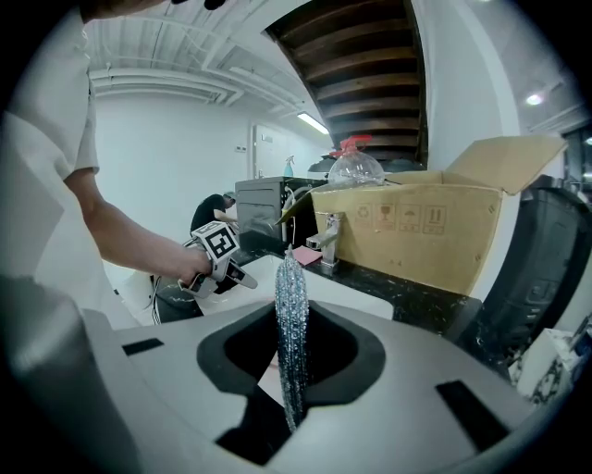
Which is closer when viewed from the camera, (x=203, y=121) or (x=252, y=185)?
(x=252, y=185)

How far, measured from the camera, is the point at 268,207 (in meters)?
0.82

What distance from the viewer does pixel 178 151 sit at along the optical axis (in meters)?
1.41

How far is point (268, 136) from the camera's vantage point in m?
2.44

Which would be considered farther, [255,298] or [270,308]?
[255,298]

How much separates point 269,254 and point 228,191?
2086mm

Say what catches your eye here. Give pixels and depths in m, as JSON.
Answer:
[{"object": "brown cardboard box", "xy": [417, 231], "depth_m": 0.284}, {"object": "scrubber", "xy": [290, 297], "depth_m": 0.086}]

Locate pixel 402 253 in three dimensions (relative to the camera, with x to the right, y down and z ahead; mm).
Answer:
(290, 55, 327)

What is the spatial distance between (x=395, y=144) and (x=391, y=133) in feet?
0.52

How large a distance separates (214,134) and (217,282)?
2.44 meters

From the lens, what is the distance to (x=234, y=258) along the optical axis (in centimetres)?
47.0

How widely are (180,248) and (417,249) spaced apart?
553 millimetres

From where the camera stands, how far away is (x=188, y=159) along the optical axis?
1.55 metres

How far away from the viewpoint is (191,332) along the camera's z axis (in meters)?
0.05

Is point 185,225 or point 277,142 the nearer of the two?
point 185,225

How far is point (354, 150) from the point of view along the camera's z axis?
1.684 ft

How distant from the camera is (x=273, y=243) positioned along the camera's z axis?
61.5 centimetres

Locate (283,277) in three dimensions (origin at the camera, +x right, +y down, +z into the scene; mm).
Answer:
(-9, 31, 94)
